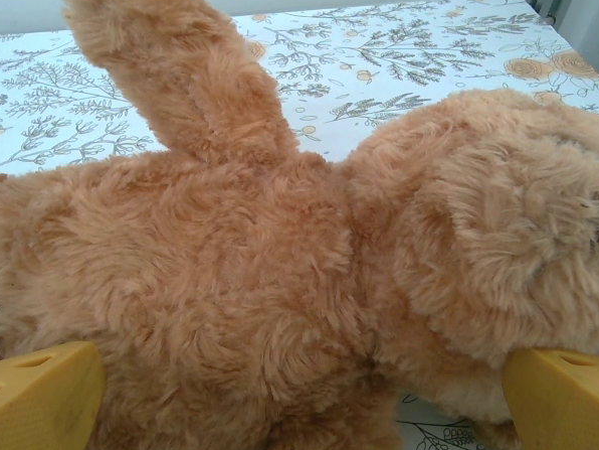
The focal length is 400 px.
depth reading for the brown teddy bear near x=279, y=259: 0.098 m
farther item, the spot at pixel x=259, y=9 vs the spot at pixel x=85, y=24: the spot at pixel x=259, y=9
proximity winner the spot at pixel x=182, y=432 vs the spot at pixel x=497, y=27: the spot at pixel x=182, y=432
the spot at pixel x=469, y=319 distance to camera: 0.083 m
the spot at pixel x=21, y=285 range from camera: 0.099 m
